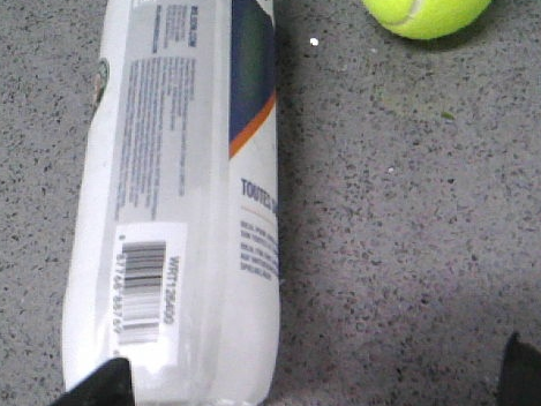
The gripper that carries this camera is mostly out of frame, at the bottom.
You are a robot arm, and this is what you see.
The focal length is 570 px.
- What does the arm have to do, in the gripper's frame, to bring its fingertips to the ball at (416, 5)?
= Right by 4.3cm, then up by 7.8cm, then forward by 16.4cm.
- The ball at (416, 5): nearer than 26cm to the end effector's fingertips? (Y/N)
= Y.
